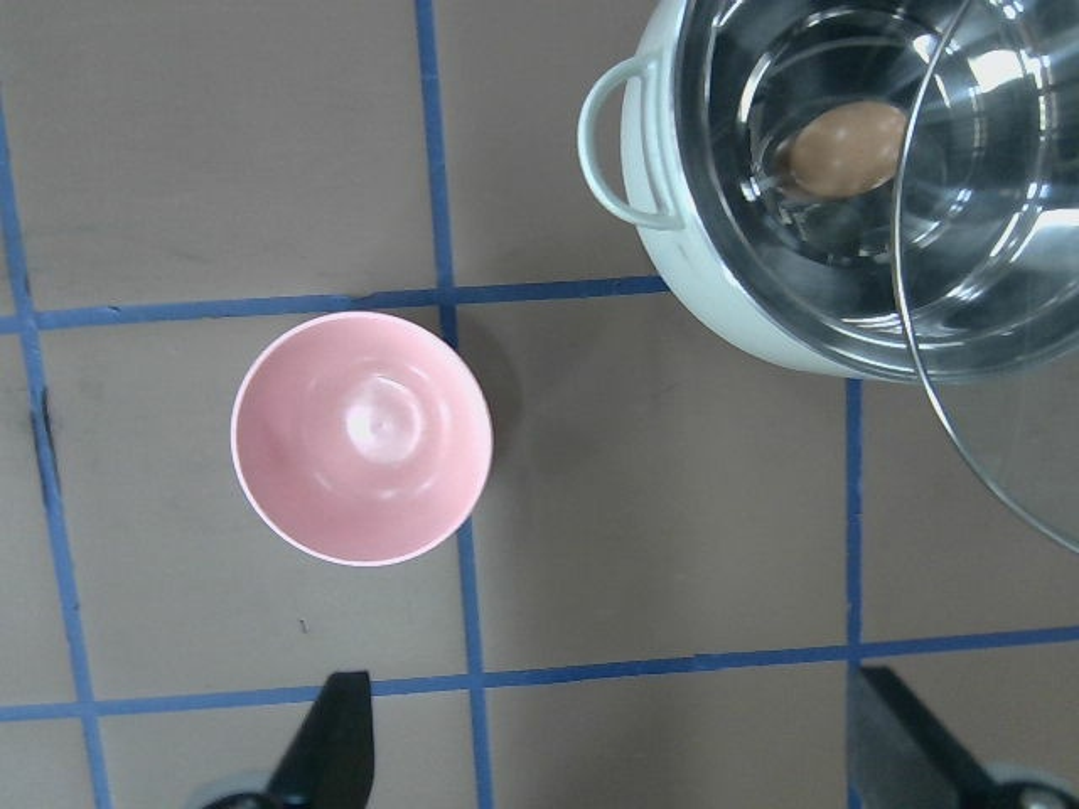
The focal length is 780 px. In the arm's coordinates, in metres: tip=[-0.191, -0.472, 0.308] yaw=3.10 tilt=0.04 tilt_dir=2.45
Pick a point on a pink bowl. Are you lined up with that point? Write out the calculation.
Pink bowl: pixel (361, 420)
Spot straight below the gripper: (547, 436)
Error right in the picture ≈ -0.107 m
Error up in the picture ≈ 0.014 m
Picture right, in the arm's axes = (cos(yaw), sin(yaw)) = (cos(3.10), sin(3.10)) = (-0.999, 0.042)
Picture up, in the arm's axes = (-sin(yaw), cos(yaw)) = (-0.042, -0.999)
Move = error right · picture right + error up · picture up = -0.107 · (-0.999, 0.042) + 0.014 · (-0.042, -0.999) = (0.106, -0.018) m
Target = tip + move = (-0.191, -0.472) + (0.106, -0.018) = (-0.085, -0.490) m
Distance to move = √(0.106² + (-0.018)²) = 0.108 m
Lined up (within 0.02 m)? 0.108 ≥ 0.02, so no
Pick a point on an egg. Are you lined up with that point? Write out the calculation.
Egg: pixel (845, 155)
Spot straight below the gripper: (547, 436)
Error right in the picture ≈ 0.143 m
Error up in the picture ≈ 0.147 m
Picture right, in the arm's axes = (cos(yaw), sin(yaw)) = (cos(3.10), sin(3.10)) = (-0.999, 0.042)
Picture up, in the arm's axes = (-sin(yaw), cos(yaw)) = (-0.042, -0.999)
Move = error right · picture right + error up · picture up = 0.143 · (-0.999, 0.042) + 0.147 · (-0.042, -0.999) = (-0.149, -0.141) m
Target = tip + move = (-0.191, -0.472) + (-0.149, -0.141) = (-0.340, -0.613) m
Distance to move = √((-0.149)² + (-0.141)²) = 0.205 m
Lined up (within 0.02 m)? 0.205 ≥ 0.02, so no
